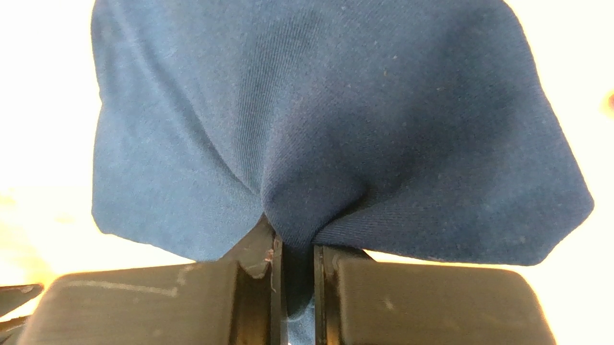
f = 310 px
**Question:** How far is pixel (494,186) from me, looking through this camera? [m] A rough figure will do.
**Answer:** Somewhere near 0.12 metres.

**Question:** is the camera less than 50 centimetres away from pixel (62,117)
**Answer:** Yes

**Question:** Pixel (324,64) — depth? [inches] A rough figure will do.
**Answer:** 5 inches or so.

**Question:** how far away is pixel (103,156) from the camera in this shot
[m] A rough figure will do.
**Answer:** Somewhere near 0.22 metres.

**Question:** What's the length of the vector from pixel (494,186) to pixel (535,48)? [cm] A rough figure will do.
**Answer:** Around 8 centimetres.

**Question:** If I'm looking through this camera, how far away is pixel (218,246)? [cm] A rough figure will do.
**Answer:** Approximately 20 centimetres.

